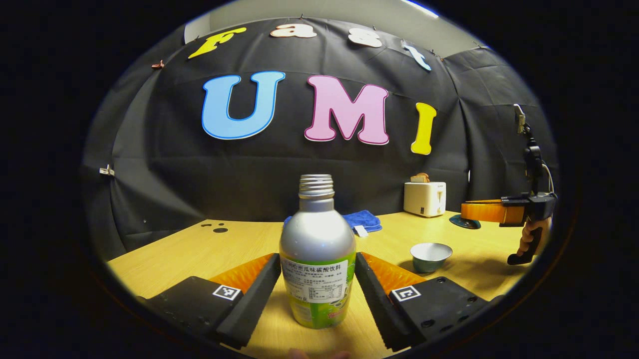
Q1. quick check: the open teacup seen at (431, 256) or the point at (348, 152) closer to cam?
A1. the open teacup seen at (431, 256)

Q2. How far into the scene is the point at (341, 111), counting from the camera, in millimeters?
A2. I'd estimate 521 millimeters.

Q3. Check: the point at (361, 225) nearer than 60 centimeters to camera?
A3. Yes

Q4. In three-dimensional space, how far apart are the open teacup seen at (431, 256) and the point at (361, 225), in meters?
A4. Around 0.283 meters, point to point.

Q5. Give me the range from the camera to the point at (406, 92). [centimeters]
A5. 57.0 centimeters.

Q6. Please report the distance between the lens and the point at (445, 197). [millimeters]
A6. It's roughly 551 millimeters from the lens.

